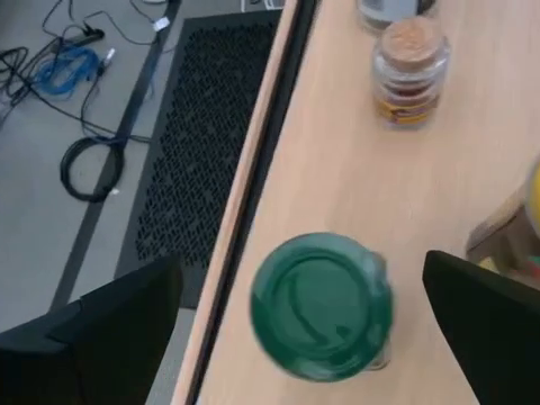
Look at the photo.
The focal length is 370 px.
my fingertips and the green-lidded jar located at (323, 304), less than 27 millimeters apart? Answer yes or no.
Yes
